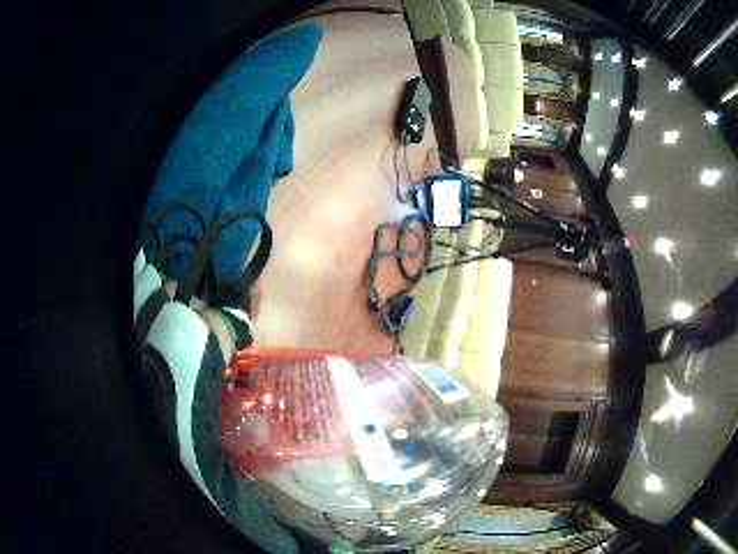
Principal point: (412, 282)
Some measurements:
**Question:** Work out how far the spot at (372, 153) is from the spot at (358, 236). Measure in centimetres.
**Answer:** 11.4 centimetres

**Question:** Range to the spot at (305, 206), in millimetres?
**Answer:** 146 millimetres

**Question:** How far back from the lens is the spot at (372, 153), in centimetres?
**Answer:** 19.1 centimetres

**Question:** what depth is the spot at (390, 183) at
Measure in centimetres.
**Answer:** 23.7 centimetres

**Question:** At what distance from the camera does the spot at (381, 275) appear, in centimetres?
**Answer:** 27.3 centimetres

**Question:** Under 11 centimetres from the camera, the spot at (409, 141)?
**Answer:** No

